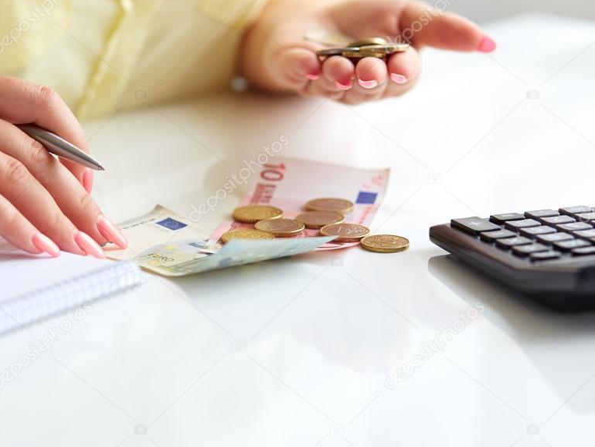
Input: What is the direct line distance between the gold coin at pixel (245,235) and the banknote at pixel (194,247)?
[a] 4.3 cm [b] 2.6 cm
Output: b
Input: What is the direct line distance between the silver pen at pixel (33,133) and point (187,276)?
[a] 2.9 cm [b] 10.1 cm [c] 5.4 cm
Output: b
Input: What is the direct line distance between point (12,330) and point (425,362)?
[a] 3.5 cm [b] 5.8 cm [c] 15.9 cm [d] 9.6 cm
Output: c
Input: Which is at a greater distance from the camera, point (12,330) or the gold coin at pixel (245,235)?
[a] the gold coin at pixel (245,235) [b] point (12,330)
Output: a
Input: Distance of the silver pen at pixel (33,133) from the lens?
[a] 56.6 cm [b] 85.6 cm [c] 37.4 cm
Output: a
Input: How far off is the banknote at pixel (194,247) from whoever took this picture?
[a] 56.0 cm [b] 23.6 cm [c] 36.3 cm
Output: a
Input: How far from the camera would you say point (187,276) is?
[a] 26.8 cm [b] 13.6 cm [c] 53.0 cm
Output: c
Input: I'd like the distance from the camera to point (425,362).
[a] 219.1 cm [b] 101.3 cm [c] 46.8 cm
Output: c
